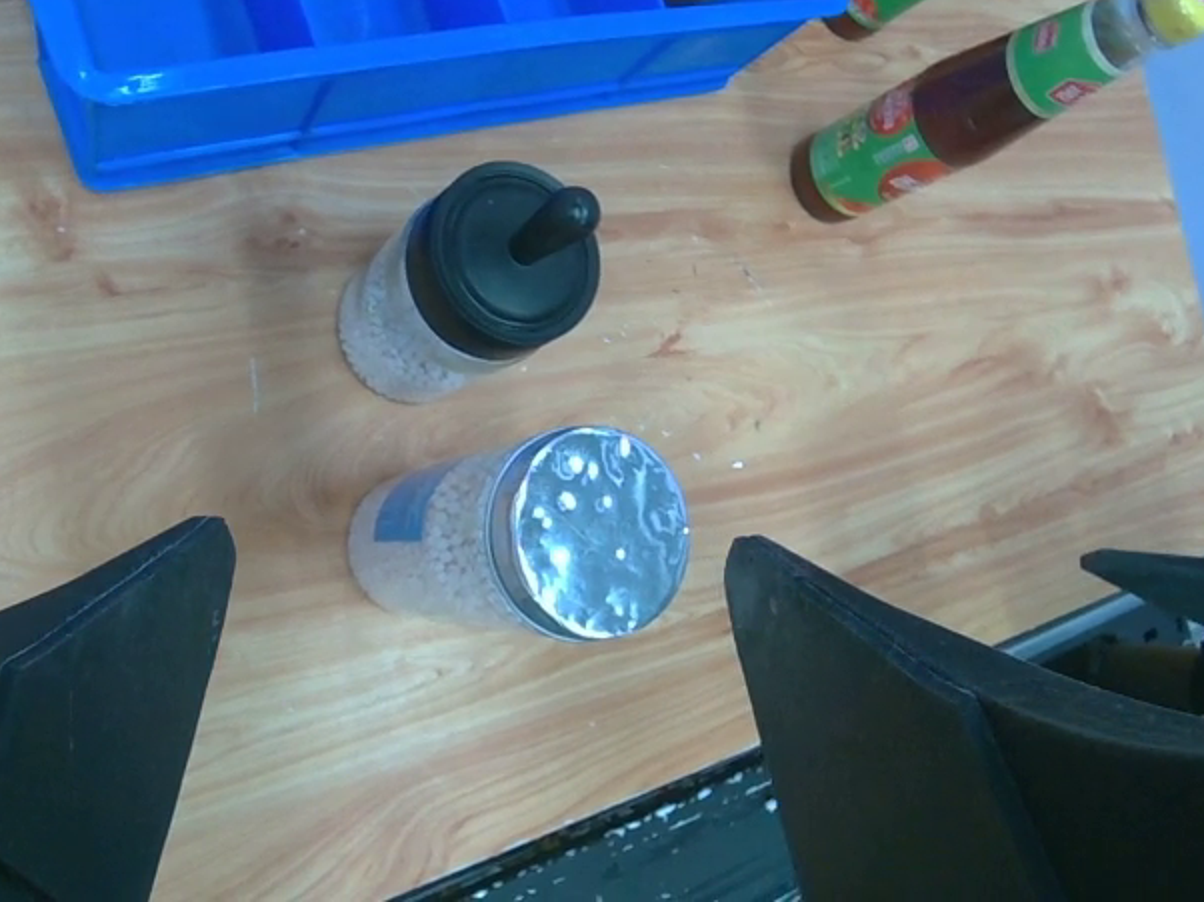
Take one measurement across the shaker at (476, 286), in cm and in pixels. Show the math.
Actual span ≈ 5.8 cm
Opposite edges: (416, 212), (529, 352)
Span in pixels = sqrt((529 - 416)^2 + (352 - 212)^2) = 180 px
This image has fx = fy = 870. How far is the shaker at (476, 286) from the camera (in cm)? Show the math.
Depth = focal length * actual span / span in pixels = 870 * 5.8 / 180 = 28.0 cm
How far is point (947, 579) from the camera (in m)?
0.496
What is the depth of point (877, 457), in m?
0.485
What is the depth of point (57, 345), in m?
0.318
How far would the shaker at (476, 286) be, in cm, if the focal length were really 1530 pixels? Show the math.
Depth = focal length * actual span / span in pixels = 1530 * 5.8 / 180 = 49.3 cm
